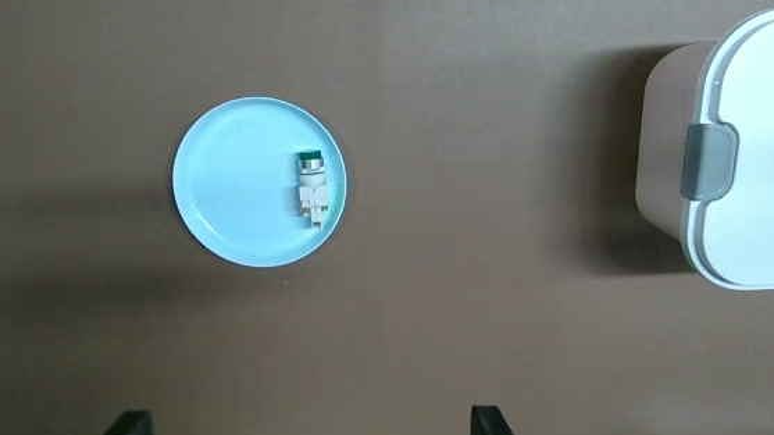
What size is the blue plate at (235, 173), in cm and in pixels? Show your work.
Actual span ≈ 18.5 cm
Edges: (173, 182), (345, 182)
Span in pixels = 345 - 173 = 172 px
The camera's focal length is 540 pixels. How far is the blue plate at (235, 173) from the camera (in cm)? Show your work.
Depth = focal length × actual span / span in pixels = 540 × 18.5 / 172 = 58.1 cm
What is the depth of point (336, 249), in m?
0.613
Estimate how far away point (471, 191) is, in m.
0.601
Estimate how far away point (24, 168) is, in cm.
57.9
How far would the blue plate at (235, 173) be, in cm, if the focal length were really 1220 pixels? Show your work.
Depth = focal length × actual span / span in pixels = 1220 × 18.5 / 172 = 131.2 cm
